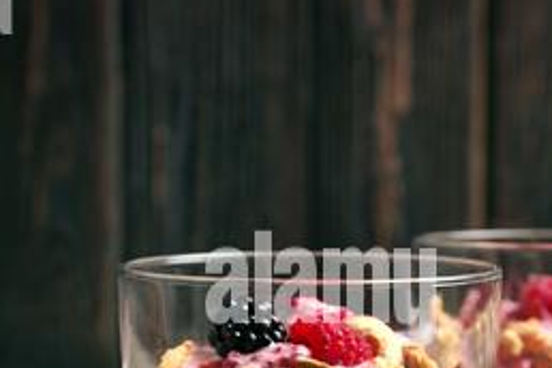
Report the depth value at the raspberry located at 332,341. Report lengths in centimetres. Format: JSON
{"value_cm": 51.0}
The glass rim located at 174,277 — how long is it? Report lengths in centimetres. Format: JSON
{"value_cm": 9.6}
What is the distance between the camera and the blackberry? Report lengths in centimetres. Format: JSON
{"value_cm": 51.4}
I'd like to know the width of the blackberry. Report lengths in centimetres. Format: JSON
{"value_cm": 1.7}
